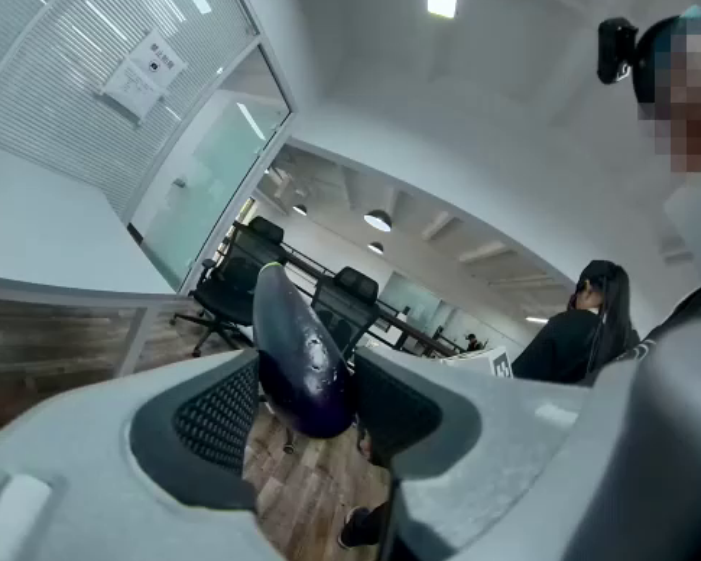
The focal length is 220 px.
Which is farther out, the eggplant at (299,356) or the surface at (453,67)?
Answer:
The surface at (453,67).
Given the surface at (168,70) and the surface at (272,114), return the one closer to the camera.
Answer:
The surface at (168,70).
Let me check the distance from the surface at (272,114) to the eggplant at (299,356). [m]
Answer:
2.8 meters.
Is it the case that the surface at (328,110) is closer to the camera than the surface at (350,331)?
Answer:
Nope.
